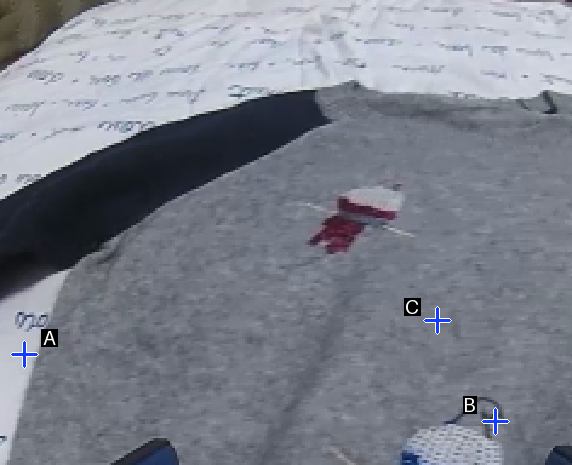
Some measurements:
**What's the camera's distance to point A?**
I'd say 245 mm.

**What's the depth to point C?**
Around 237 mm.

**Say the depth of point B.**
Estimated at 192 mm.

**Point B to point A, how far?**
It comes to 210 mm.

